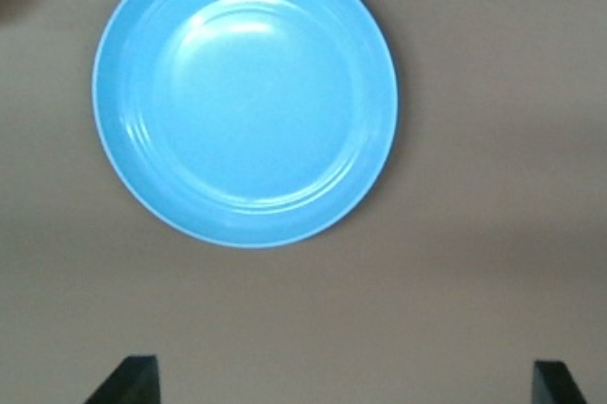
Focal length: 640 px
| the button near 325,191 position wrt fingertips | Not in the image. |
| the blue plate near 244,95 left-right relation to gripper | Left. |
